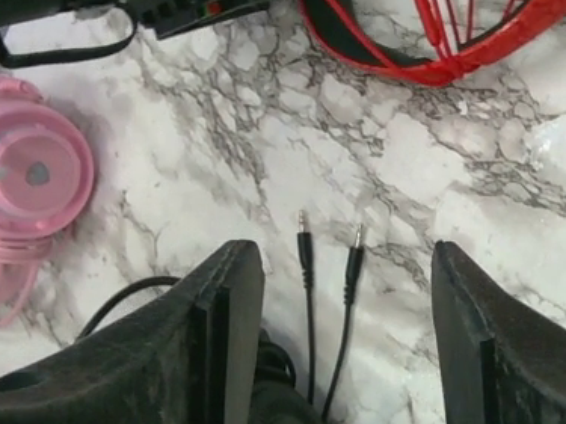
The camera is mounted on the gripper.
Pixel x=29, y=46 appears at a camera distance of 629 mm.
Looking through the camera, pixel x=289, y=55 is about 441 mm away.
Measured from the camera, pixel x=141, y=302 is 496 mm away.
